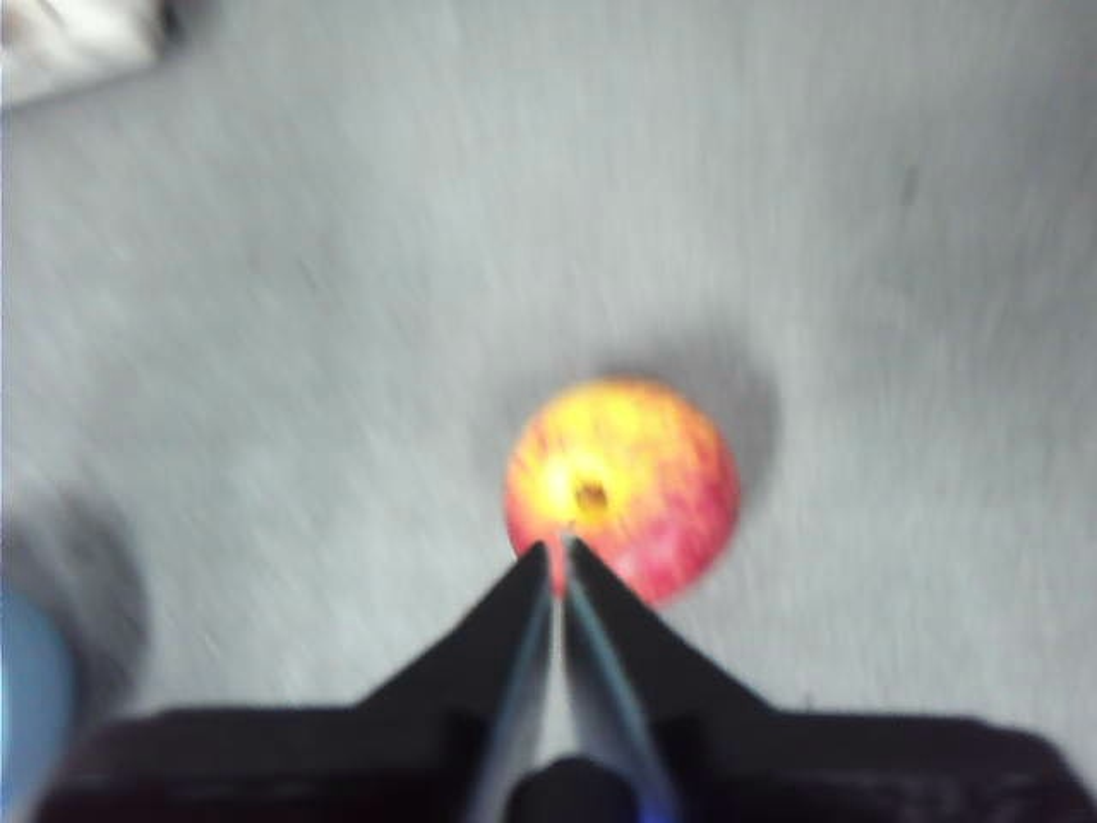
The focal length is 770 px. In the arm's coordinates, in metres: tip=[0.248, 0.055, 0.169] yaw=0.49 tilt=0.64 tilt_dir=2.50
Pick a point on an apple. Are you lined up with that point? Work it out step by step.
Apple: at (623, 467)
Going straight down, the gripper lands at: (664, 561)
Gap right in the picture: about -0.011 m
Gap up in the picture: about 0.028 m
Picture right, in the arm's axes = (cos(yaw), sin(yaw)) = (cos(0.49), sin(0.49)) = (0.882, 0.471)
Picture up, in the arm's axes = (-sin(yaw), cos(yaw)) = (-0.471, 0.882)
Move = gap right * picture right + gap up * picture up = -0.011 * (0.882, 0.471) + 0.028 * (-0.471, 0.882) = (-0.023, 0.020) m
Target = tip + move = (0.248, 0.055) + (-0.023, 0.020) = (0.225, 0.075) m
Length of the move = sqrt((-0.023)^2 + 0.020^2) = 0.030 m
Lined up (within 0.02 m)? 0.030 >= 0.02, so no
